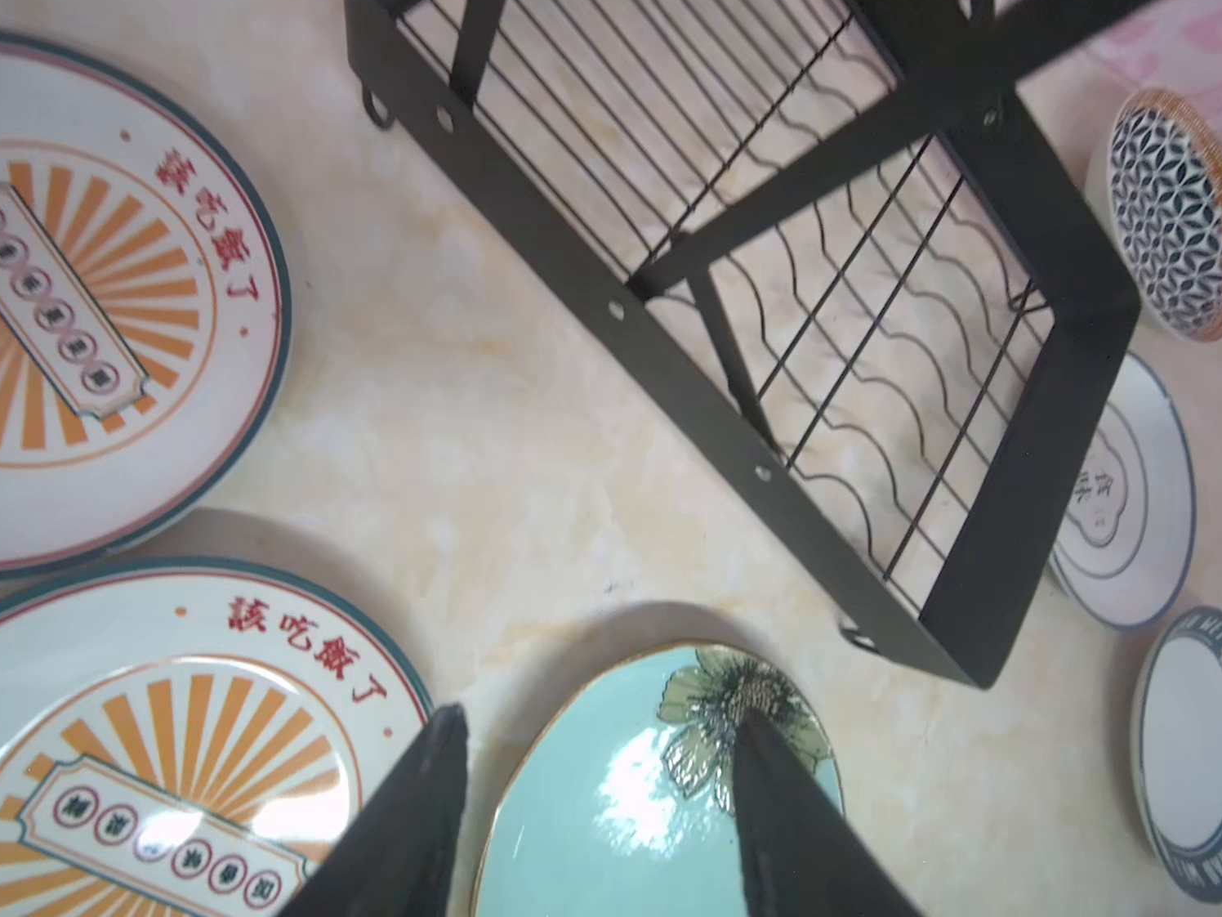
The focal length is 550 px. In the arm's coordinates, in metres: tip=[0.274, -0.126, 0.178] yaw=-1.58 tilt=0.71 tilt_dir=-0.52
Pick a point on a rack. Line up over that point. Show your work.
Rack: at (596, 67)
Spot straight below the gripper: (453, 594)
Error right in the image ≈ 0.064 m
Error up in the image ≈ 0.255 m
Image right, in the arm's axes = (cos(yaw), sin(yaw)) = (cos(-1.58), sin(-1.58)) = (-0.009, -1.000)
Image up, in the arm's axes = (-sin(yaw), cos(yaw)) = (1.000, -0.009)
Move = error right × image right + error up × image up = 0.064 × (-0.009, -1.000) + 0.255 × (1.000, -0.009) = (0.254, -0.066) m
Goal = tip + move = (0.274, -0.126) + (0.254, -0.066) = (0.528, -0.192) m
Distance to move = √(0.254² + (-0.066)²) = 0.262 m
Lined up before moving (within 0.02 m)? 0.262 ≥ 0.02, so no
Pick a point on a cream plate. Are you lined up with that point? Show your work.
Cream plate: at (63, 288)
Spot straight below the gripper: (453, 594)
Error right in the image ≈ -0.147 m
Error up in the image ≈ 0.113 m
Image right, in the arm's axes = (cos(yaw), sin(yaw)) = (cos(-1.58), sin(-1.58)) = (-0.009, -1.000)
Image up, in the arm's axes = (-sin(yaw), cos(yaw)) = (1.000, -0.009)
Move = error right × image right + error up × image up = -0.147 × (-0.009, -1.000) + 0.113 × (1.000, -0.009) = (0.114, 0.146) m
Goal = tip + move = (0.274, -0.126) + (0.114, 0.146) = (0.388, 0.020) m
Distance to move = √(0.114² + 0.146²) = 0.185 m
Lined up (within 0.02 m)? 0.185 ≥ 0.02, so no
